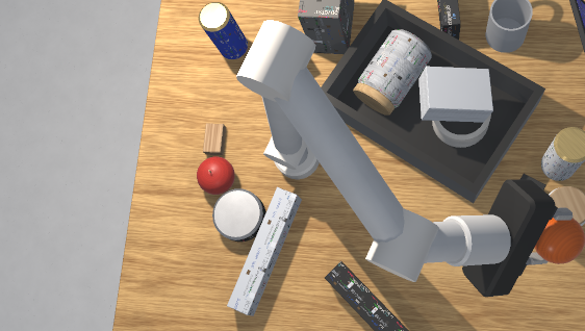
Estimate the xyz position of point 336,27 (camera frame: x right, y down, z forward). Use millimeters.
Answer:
(71, -221, 1154)

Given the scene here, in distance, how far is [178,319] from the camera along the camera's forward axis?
1213 millimetres

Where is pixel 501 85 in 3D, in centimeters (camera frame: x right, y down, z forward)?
(34.3, -13.1, 118.3)

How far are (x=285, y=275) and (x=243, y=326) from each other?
10.6cm

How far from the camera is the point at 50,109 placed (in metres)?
2.21

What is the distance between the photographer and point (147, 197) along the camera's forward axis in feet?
4.17

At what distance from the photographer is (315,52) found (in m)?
1.27

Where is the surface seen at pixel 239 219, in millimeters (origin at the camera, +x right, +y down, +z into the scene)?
(-86, 88, 1196)

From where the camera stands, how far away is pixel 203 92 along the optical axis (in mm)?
1298

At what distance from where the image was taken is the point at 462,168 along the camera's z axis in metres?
1.18

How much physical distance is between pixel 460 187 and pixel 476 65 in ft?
0.68

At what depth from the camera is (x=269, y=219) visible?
117.7 cm

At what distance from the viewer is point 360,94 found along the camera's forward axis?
1185 millimetres

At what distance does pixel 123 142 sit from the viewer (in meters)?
2.15

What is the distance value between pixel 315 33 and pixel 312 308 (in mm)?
447
